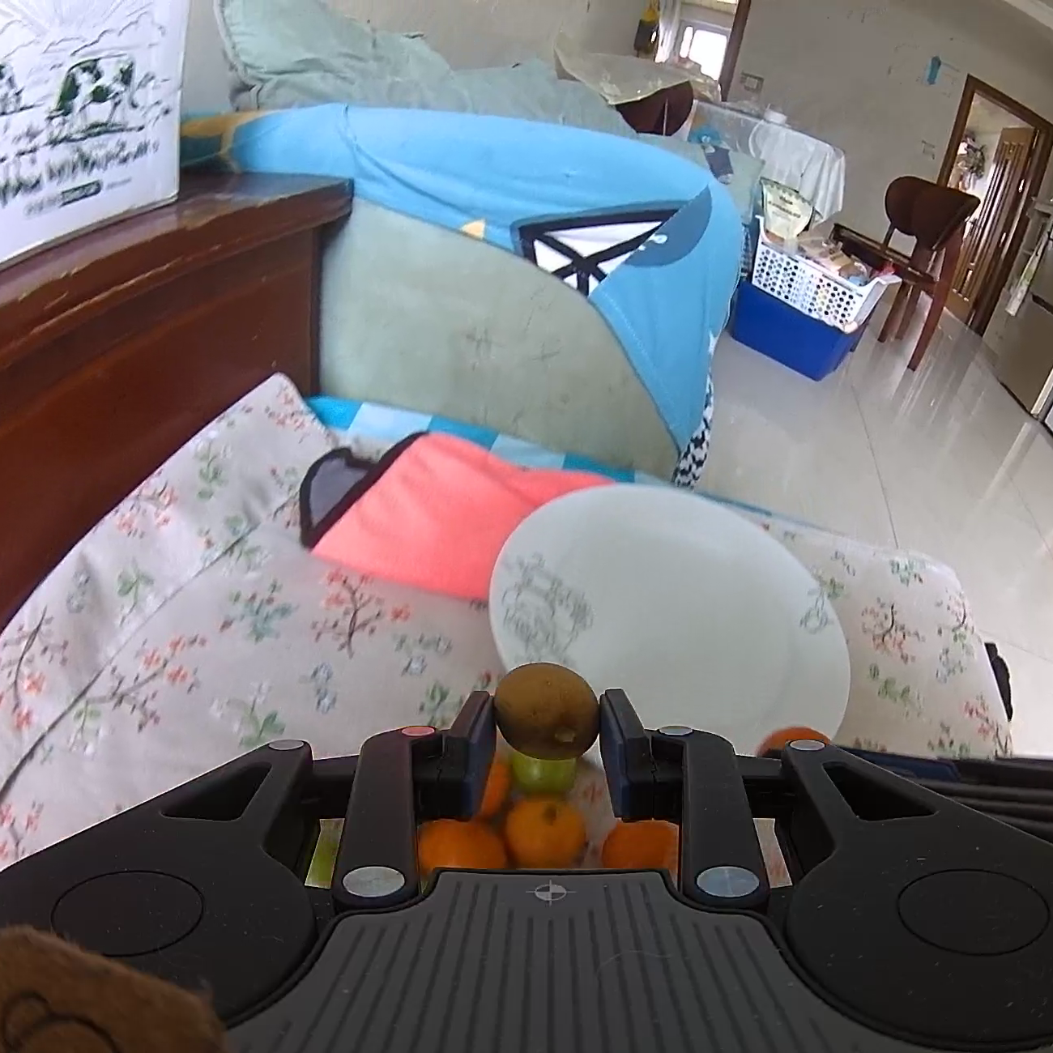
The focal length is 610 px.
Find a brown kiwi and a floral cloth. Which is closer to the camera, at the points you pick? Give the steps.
Brown kiwi: pixel (549, 714), depth ≈ 13.9 cm
Floral cloth: pixel (185, 637), depth ≈ 26.7 cm
Comparison: 13.9 < 26.7
Closer: brown kiwi
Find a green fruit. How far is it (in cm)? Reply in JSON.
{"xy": [535, 777], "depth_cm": 22.8}
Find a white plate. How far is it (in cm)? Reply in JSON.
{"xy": [671, 601], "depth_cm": 34.0}
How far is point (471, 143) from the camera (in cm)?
34.8
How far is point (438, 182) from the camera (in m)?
0.366
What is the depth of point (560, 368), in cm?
43.7
